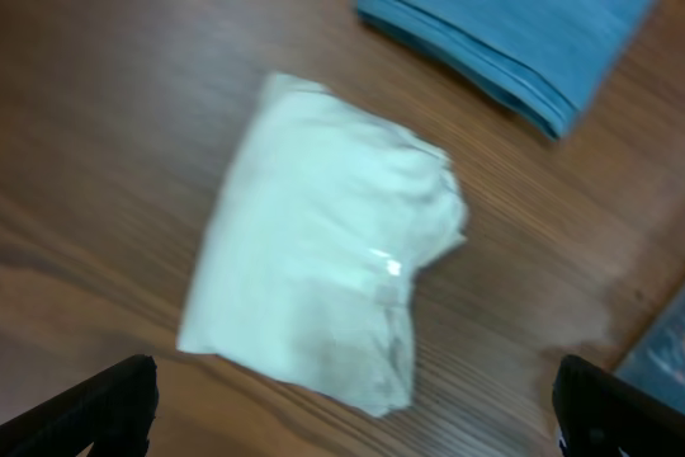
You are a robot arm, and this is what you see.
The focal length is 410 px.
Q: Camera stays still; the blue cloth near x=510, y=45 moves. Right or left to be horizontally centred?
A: left
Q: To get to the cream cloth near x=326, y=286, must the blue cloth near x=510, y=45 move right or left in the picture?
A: left
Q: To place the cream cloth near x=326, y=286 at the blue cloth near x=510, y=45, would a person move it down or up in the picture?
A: up
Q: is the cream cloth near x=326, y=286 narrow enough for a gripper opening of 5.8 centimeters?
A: No.
